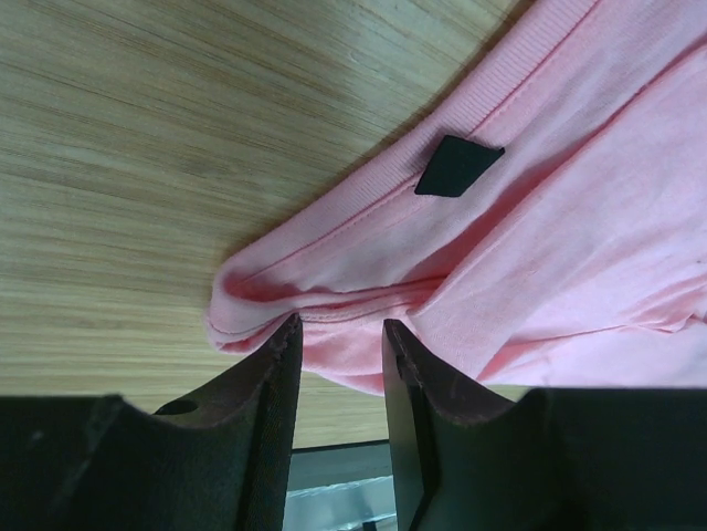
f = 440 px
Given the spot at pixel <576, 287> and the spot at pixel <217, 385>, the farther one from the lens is the spot at pixel <576, 287>.
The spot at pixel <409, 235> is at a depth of 126 mm.
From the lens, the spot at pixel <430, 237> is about 129 mm away.
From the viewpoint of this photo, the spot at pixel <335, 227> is 118 mm away.
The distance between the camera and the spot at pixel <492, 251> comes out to 132 mm.
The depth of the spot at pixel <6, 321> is 119 mm.
